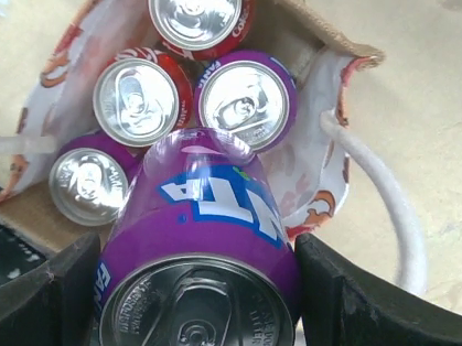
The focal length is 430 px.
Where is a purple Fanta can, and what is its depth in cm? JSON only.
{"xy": [199, 282], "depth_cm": 11.2}
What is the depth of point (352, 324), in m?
0.090
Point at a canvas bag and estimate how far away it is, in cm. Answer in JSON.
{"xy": [307, 168], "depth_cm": 29.0}
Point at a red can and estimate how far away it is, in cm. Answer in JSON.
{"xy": [201, 2], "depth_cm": 24.3}
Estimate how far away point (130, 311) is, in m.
0.115
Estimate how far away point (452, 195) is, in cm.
37.8
